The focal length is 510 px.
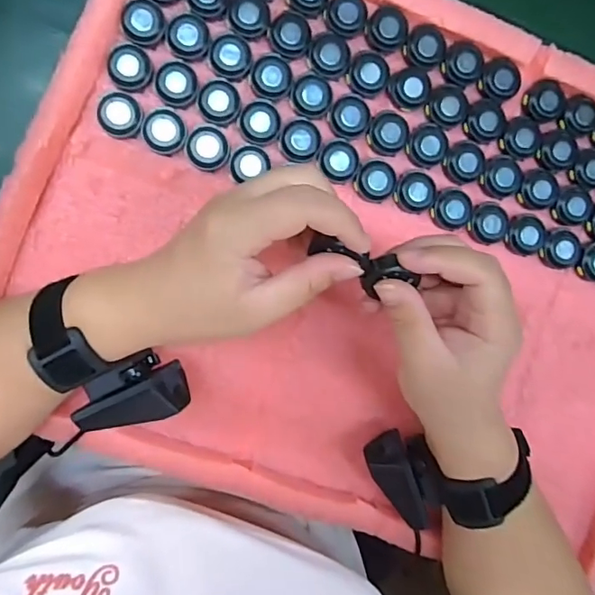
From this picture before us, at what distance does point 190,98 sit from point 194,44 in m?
0.036

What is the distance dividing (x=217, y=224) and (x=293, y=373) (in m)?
0.180

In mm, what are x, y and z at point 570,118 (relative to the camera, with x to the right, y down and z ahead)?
(204, -135, 376)

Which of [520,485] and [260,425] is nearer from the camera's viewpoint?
[520,485]

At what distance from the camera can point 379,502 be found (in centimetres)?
38.6

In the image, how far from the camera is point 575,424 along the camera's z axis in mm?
412

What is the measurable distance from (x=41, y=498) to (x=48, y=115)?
292 mm

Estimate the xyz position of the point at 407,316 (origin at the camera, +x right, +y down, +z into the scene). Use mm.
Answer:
(56, 9, 266)

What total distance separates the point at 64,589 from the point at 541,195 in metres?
0.382

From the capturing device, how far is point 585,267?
39.1 centimetres

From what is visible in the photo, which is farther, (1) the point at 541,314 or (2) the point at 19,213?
(1) the point at 541,314

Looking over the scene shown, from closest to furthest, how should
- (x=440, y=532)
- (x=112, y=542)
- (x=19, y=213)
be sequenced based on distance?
(x=112, y=542) < (x=19, y=213) < (x=440, y=532)

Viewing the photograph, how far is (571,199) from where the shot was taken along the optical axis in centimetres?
38.3

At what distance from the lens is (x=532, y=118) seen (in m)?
0.373

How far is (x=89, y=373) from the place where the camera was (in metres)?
0.278

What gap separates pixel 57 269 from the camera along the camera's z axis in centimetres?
34.9

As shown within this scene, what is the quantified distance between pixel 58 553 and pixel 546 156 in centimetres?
40.1

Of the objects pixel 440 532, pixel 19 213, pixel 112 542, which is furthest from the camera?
pixel 440 532

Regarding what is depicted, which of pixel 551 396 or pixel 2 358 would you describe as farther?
pixel 551 396

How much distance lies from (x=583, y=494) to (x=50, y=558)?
38.1 centimetres

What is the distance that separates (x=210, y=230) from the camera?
0.747 ft

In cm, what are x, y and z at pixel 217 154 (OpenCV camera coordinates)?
(-5.4, -9.8, 33.9)

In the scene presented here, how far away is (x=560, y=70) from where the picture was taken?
0.366 m
